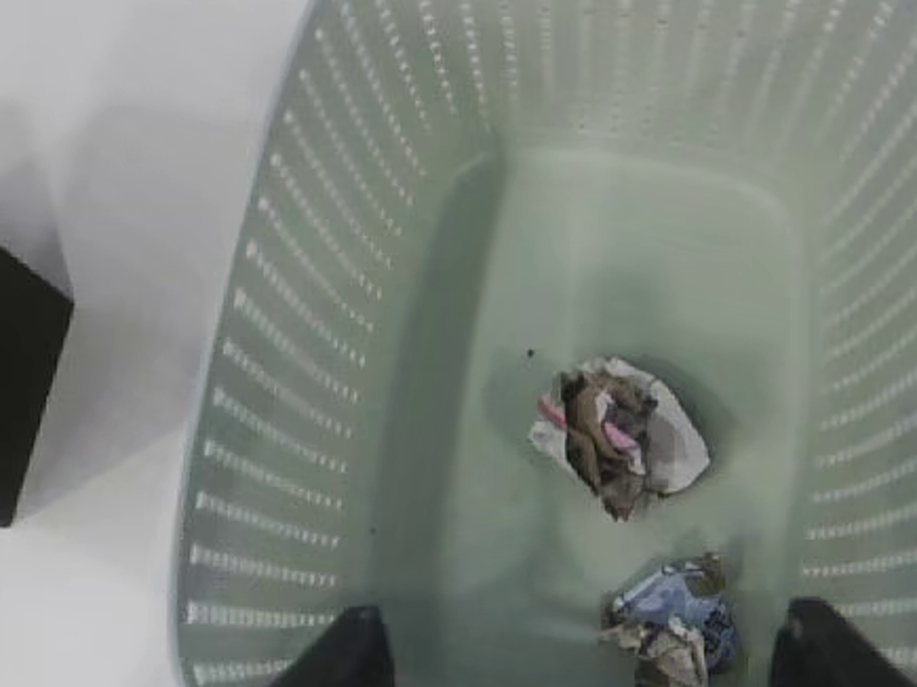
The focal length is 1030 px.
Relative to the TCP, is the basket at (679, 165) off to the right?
yes
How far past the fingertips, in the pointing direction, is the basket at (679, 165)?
22.5 cm or so.
